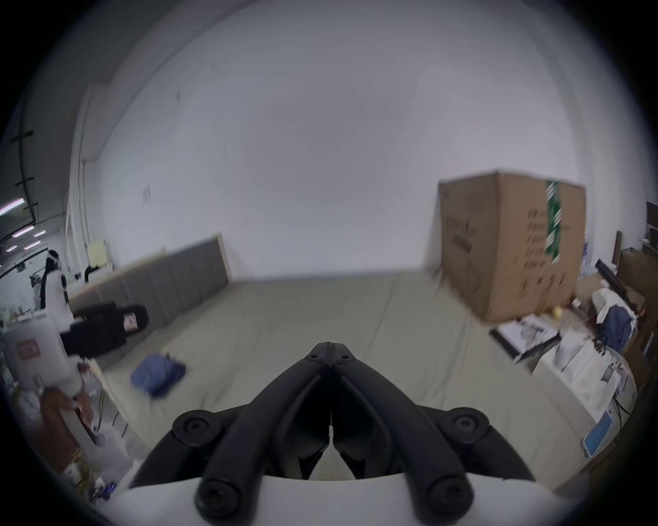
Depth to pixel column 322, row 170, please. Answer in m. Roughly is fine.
1.06 m
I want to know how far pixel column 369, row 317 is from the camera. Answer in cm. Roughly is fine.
71 cm
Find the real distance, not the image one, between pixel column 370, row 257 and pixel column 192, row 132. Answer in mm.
1753 mm
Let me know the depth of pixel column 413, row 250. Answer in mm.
1099 mm
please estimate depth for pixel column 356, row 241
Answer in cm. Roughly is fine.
116 cm
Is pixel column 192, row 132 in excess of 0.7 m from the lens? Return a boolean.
True
